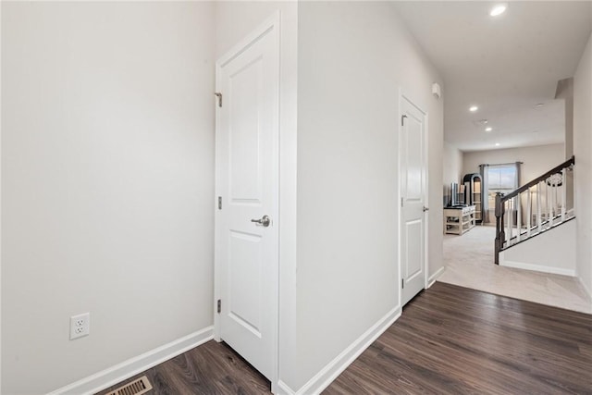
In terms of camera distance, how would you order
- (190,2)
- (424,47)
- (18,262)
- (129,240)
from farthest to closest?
(424,47) → (190,2) → (129,240) → (18,262)

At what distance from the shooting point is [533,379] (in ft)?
4.60

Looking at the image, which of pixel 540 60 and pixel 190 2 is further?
pixel 540 60

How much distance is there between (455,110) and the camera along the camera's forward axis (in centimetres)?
483

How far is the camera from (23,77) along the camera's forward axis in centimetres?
114

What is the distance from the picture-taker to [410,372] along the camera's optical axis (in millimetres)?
1469

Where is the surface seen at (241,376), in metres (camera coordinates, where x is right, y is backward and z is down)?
(-0.32, -1.44, 1.05)

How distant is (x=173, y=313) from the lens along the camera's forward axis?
5.37ft

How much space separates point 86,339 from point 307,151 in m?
1.54

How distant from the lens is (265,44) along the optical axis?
1412 mm

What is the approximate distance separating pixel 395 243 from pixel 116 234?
2.04 m

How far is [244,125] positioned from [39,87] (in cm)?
99

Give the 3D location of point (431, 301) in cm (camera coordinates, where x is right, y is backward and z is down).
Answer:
(136, -246, 104)

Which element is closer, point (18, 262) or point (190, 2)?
point (18, 262)

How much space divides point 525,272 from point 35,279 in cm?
497

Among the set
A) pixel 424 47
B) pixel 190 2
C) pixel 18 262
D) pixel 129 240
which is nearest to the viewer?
pixel 18 262

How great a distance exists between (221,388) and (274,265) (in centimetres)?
74

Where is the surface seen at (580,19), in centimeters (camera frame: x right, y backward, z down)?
(269, -232, -168)

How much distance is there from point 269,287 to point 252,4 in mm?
1700

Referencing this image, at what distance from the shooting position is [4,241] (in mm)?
1101

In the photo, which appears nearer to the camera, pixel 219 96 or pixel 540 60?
pixel 219 96

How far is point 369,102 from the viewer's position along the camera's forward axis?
1793 mm

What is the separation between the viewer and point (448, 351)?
5.45 feet
